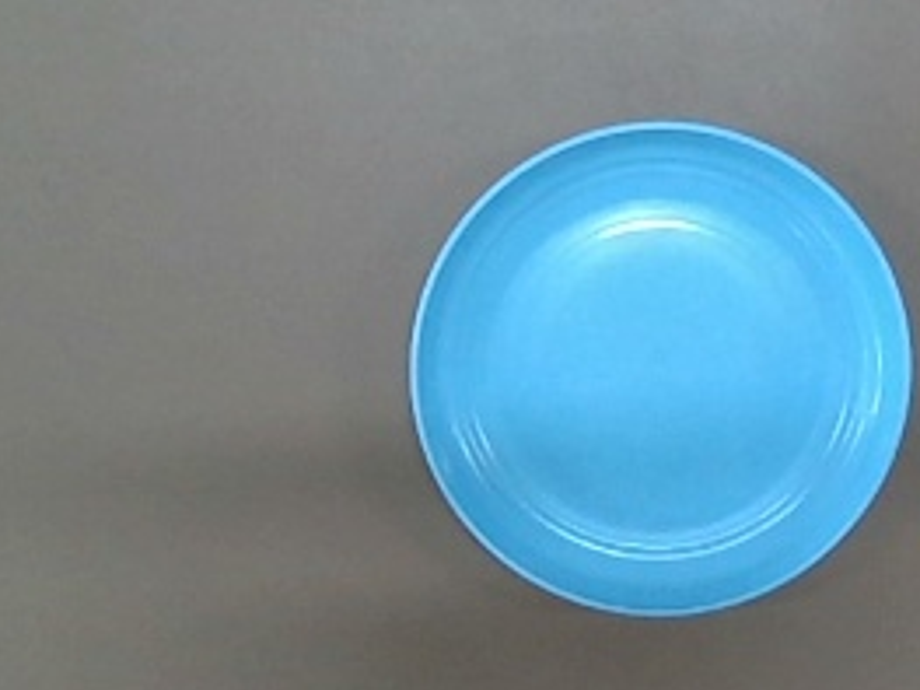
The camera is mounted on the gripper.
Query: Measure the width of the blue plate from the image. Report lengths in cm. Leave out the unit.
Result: 19.6
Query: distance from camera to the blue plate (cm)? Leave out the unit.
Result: 55.3
